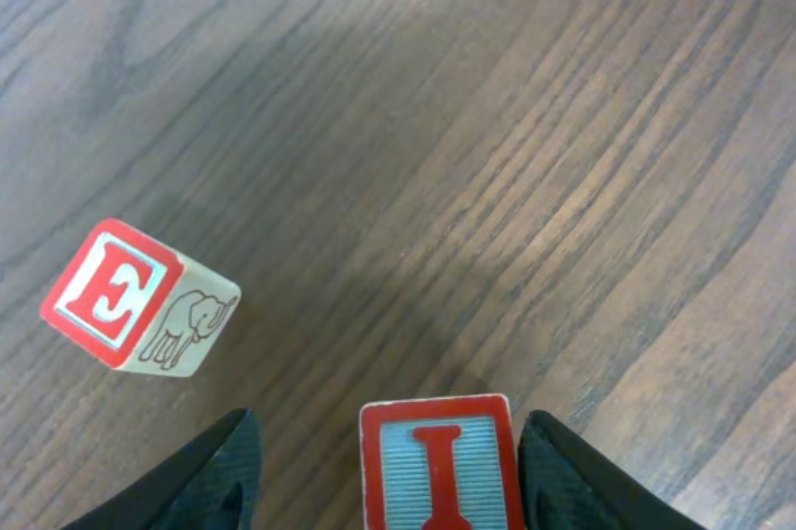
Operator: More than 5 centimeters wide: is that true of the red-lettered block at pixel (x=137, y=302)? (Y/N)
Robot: N.
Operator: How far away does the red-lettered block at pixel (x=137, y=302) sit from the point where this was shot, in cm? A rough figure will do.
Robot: 11 centimeters.
